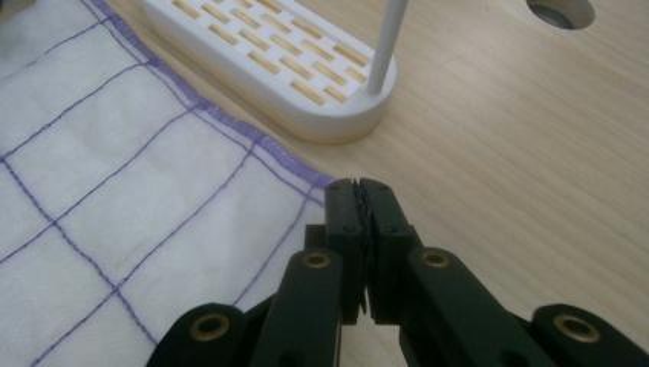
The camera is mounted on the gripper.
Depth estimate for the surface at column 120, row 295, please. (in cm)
13.9 centimeters.
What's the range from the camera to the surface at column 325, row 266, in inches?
2.7 inches.
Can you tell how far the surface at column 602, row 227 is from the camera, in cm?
Looks like 16.6 centimeters.
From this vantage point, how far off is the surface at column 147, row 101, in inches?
I'd estimate 7.1 inches.
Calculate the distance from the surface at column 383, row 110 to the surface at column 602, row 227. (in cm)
12.5 centimeters or so.
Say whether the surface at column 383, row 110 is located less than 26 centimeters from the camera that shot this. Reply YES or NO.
YES
